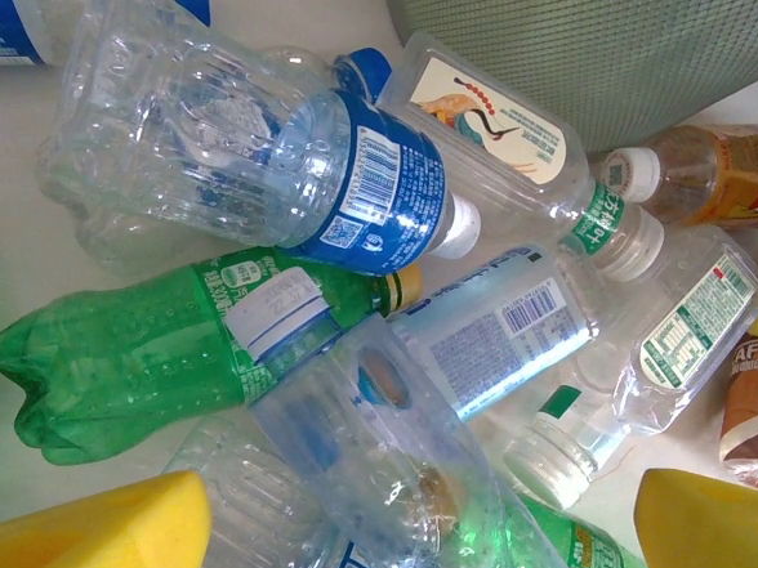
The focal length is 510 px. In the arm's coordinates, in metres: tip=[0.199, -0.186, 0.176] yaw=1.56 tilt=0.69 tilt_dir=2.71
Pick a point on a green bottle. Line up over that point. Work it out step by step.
Green bottle: pixel (112, 366)
Spot straight below the gripper: (331, 445)
Gap right in the picture: about -0.078 m
Gap up in the picture: about 0.030 m
Picture right, in the arm's axes = (cos(yaw), sin(yaw)) = (cos(1.56), sin(1.56)) = (0.011, 1.000)
Picture up, in the arm's axes = (-sin(yaw), cos(yaw)) = (-1.000, 0.011)
Move = gap right * picture right + gap up * picture up = -0.078 * (0.011, 1.000) + 0.030 * (-1.000, 0.011) = (-0.031, -0.078) m
New position = tip + move = (0.199, -0.186) + (-0.031, -0.078) = (0.168, -0.264) m
Length of the move = sqrt((-0.031)^2 + (-0.078)^2) = 0.084 m
Lined up to begin with (within 0.02 m)? 0.084 >= 0.02, so no
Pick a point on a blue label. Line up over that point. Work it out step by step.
Blue label: pixel (379, 226)
Spot straight below the gripper: (331, 445)
Gap right in the picture: about 0.010 m
Gap up in the picture: about 0.078 m
Picture right, in the arm's axes = (cos(yaw), sin(yaw)) = (cos(1.56), sin(1.56)) = (0.011, 1.000)
Picture up, in the arm's axes = (-sin(yaw), cos(yaw)) = (-1.000, 0.011)
Move = gap right * picture right + gap up * picture up = 0.010 * (0.011, 1.000) + 0.078 * (-1.000, 0.011) = (-0.078, 0.011) m
New position = tip + move = (0.199, -0.186) + (-0.078, 0.011) = (0.121, -0.175) m
Length of the move = sqrt((-0.078)^2 + 0.011^2) = 0.079 m
Lined up to begin with (within 0.02 m)? 0.079 >= 0.02, so no
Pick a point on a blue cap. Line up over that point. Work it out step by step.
Blue cap: pixel (362, 71)
Spot straight below the gripper: (331, 445)
Gap right in the picture: about 0.013 m
Gap up in the picture: about 0.169 m
Picture right, in the arm's axes = (cos(yaw), sin(yaw)) = (cos(1.56), sin(1.56)) = (0.011, 1.000)
Picture up, in the arm's axes = (-sin(yaw), cos(yaw)) = (-1.000, 0.011)
Move = gap right * picture right + gap up * picture up = 0.013 * (0.011, 1.000) + 0.169 * (-1.000, 0.011) = (-0.169, 0.015) m
New position = tip + move = (0.199, -0.186) + (-0.169, 0.015) = (0.030, -0.171) m
Length of the move = sqrt((-0.169)^2 + 0.015^2) = 0.170 m
Lined up to begin with (within 0.02 m)? 0.170 >= 0.02, so no
